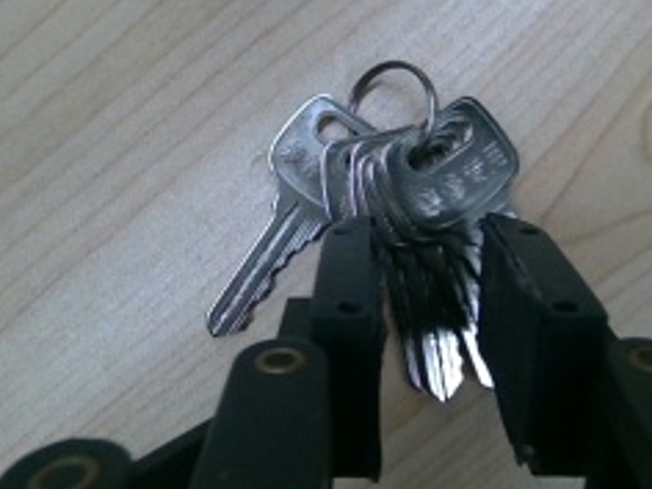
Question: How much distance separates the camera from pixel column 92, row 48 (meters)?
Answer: approximately 0.127 m

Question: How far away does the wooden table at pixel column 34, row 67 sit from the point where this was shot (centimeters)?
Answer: approximately 12.9 cm

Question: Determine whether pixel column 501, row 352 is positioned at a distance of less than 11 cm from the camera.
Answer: yep

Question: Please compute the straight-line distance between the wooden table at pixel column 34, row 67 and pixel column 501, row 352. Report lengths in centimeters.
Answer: approximately 11.0 cm

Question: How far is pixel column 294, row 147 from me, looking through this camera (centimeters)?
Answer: approximately 11.8 cm

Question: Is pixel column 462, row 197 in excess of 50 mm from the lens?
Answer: yep

